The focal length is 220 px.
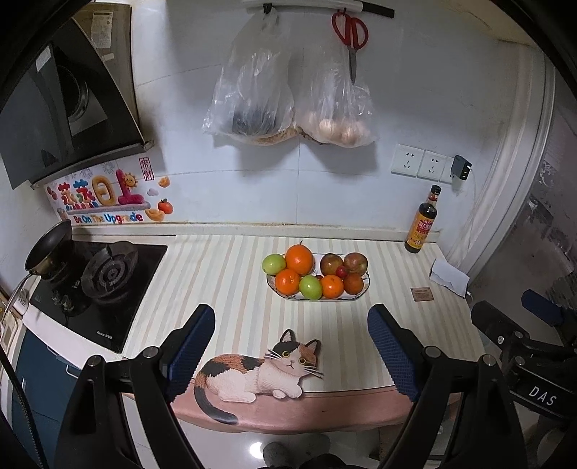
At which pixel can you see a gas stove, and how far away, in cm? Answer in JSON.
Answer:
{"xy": [105, 278], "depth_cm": 52.9}

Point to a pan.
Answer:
[48,249]

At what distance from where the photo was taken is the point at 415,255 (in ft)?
2.157

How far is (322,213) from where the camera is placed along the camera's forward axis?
0.663m

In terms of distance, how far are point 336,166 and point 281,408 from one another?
0.585 meters

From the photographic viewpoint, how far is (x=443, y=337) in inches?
17.26

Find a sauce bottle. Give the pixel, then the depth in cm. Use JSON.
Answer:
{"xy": [423, 219], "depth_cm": 58.1}

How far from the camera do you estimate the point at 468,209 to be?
58.3 centimetres

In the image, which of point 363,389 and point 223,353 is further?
point 223,353

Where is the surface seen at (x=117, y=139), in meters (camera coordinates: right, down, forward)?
(-0.445, -0.273, 0.396)

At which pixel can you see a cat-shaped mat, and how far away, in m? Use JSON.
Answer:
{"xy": [259, 371], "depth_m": 0.406}

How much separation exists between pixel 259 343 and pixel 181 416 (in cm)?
25.3

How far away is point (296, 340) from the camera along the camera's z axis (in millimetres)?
463

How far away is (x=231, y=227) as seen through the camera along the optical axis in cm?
69.4

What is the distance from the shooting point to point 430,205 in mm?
563

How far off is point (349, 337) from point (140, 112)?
31.17 inches

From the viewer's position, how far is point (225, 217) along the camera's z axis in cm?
68.3

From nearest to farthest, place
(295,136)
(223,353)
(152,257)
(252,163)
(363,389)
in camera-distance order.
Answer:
(363,389) → (223,353) → (295,136) → (252,163) → (152,257)

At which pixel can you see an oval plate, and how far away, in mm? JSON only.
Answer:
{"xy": [364, 290], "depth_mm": 528}

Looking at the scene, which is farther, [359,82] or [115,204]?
[115,204]

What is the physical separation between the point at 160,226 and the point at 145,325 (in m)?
0.375

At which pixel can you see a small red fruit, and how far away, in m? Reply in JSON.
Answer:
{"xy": [340, 271], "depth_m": 0.538}

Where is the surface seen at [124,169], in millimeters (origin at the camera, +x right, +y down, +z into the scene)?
(-532, -247, 540)
